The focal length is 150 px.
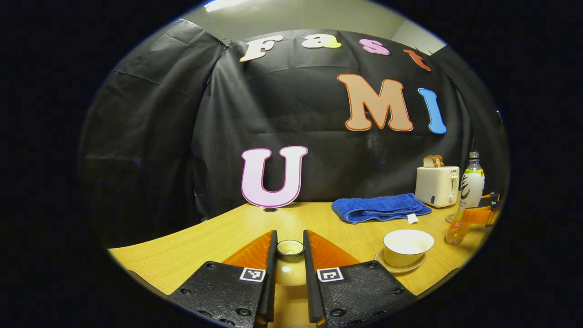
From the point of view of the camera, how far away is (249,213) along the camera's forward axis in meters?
0.48

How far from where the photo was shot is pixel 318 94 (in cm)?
59.2

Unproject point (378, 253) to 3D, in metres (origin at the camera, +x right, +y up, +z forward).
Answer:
(0.153, -0.176, 0.181)

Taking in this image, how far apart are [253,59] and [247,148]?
0.62 metres

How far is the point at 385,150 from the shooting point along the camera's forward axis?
55.3cm

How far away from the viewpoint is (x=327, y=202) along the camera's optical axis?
24.72 inches

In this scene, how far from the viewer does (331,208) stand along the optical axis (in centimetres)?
53.0

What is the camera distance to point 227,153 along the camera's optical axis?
0.64m

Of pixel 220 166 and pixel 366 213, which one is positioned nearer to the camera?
pixel 366 213

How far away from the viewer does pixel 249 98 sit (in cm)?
66.7

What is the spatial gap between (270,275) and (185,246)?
26.2 centimetres

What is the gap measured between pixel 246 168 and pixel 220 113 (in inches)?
14.12

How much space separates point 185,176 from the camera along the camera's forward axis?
56.2 centimetres

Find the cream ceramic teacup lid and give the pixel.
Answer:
(290, 248)

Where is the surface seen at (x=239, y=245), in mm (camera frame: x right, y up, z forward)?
(-107, -181, 239)

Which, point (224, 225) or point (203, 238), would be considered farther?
point (224, 225)

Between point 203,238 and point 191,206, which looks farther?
point 191,206

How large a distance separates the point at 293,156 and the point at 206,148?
426 millimetres
